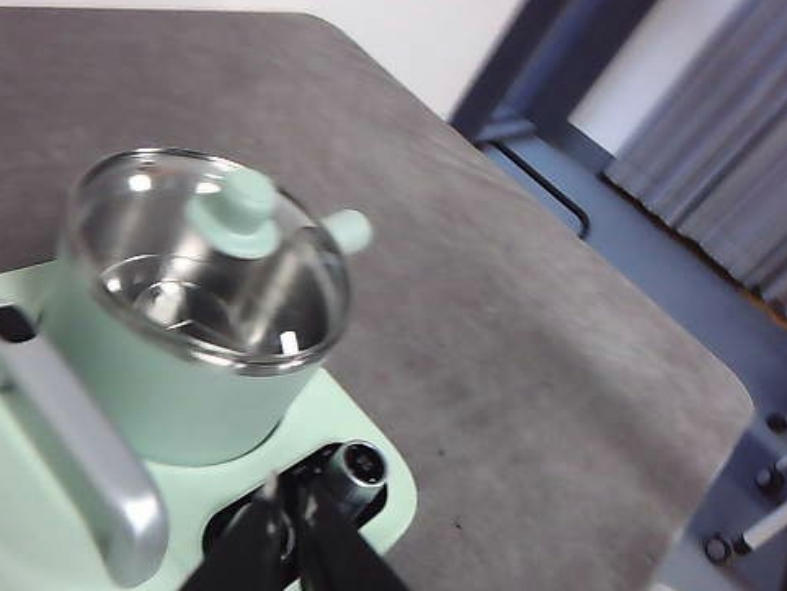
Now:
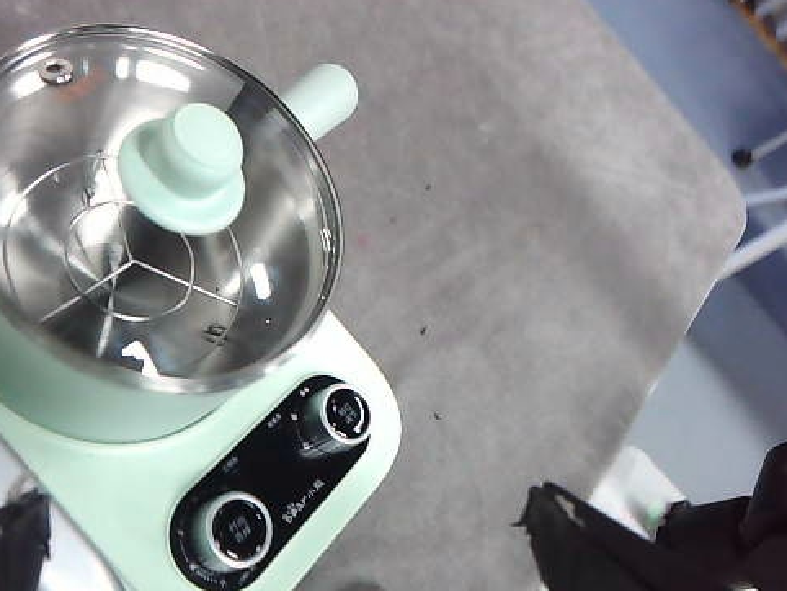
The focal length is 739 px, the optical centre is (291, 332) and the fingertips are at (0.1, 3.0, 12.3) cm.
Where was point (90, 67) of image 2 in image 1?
[166, 182]
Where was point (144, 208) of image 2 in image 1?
[205, 246]
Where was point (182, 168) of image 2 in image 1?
[234, 206]
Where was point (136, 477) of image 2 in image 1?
[180, 490]
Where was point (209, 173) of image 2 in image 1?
[255, 206]
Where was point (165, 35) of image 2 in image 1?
[224, 160]
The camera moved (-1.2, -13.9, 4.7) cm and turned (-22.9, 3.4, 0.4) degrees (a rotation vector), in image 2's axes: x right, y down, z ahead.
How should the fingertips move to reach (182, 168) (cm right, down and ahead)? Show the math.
In image 1: (234, 206)
Lens distortion: small
Corrected for the turn = (234, 206) rotated by (22.9, -3.4, -0.4) degrees = (173, -142)
Parallax in y = -142 - 168 = -310 px
Pixels from centre = -142 - 332 = -474 px
Depth = (focal length × move down - pixels from centre × move ahead) / parallax = (739 × (-13.9) - (-474) × 4.7) / (-310) = (-10272.1 - (-2227.8)) / (-310) = -8044.3 / (-310) = 25.9 cm
Right of the camera = (x - centre x) × depth / focal length = (182 - 291) × 25.9 / 739 = -3.8 cm
Down from the camera = (y - centre y) × depth / focal length = (168 - 332) × 25.9 / 739 = -5.7 cm
Offset = (right, down, depth) - fingertips = (-3.8, -5.7, 25.9) - (0.1, 3.0, 12.3) = (-3.9, -8.7, 13.6) cm
Between the fingers? no
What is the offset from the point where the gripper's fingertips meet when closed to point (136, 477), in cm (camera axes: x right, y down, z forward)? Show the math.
In image 1: (180, 490)
Lens distortion: small
Corrected for the turn = (180, 490) rotated by (22.9, -3.4, -0.4) degrees = (135, 192)
Parallax in y = 192 - 477 = -285 px
Pixels from centre = 192 - 332 = -140 px
Depth = (focal length × move down - pixels from centre × move ahead) / parallax = (739 × (-13.9) - (-140) × 4.7) / (-285) = (-10272.1 - (-658)) / (-285) = -9614.1 / (-285) = 33.7 cm
Right of the camera = (x - centre x) × depth / focal length = (136 - 291) × 33.7 / 739 = -7.1 cm
Down from the camera = (y - centre y) × depth / focal length = (477 - 332) × 33.7 / 739 = 6.6 cm
Offset = (right, down, depth) - fingertips = (-7.1, 6.6, 33.7) - (0.1, 3.0, 12.3) = (-7.2, 3.6, 21.4) cm
Between the fingers? no
